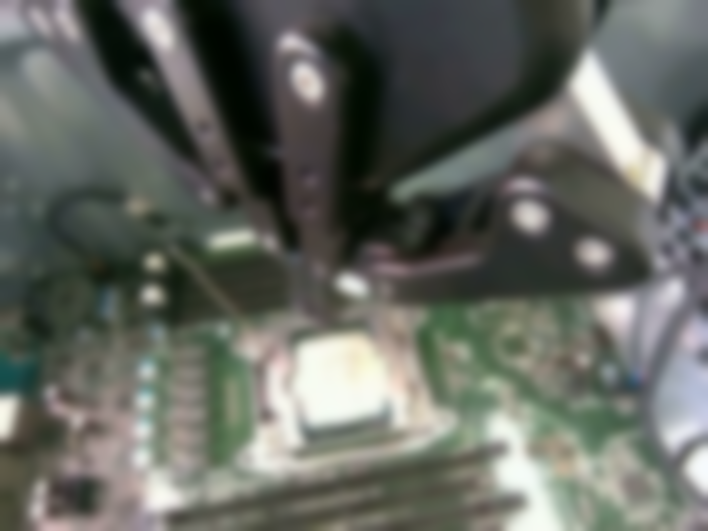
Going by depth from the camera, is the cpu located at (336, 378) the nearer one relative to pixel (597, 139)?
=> No
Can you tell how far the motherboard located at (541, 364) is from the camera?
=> Approximately 8.8 inches
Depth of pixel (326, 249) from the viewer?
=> Approximately 4.2 inches
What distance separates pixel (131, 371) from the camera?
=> Approximately 8.6 inches
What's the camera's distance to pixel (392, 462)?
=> Approximately 7.7 inches
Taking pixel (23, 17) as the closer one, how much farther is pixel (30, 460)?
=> Approximately 4.5 inches
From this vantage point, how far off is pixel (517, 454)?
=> Approximately 7.8 inches
